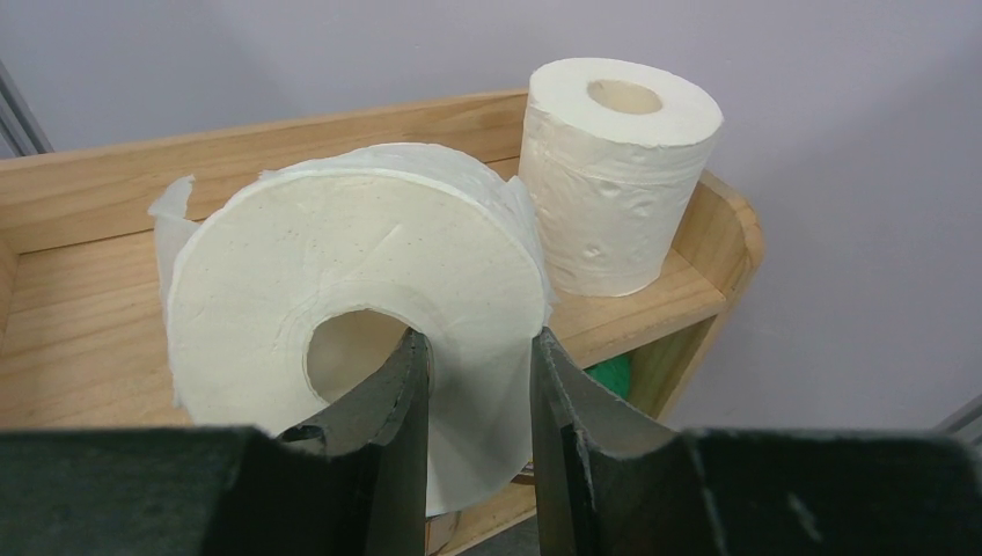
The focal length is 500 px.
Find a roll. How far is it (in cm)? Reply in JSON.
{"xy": [622, 122], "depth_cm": 24.0}
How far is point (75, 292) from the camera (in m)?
0.263
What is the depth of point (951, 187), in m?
0.409
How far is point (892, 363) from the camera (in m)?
0.537
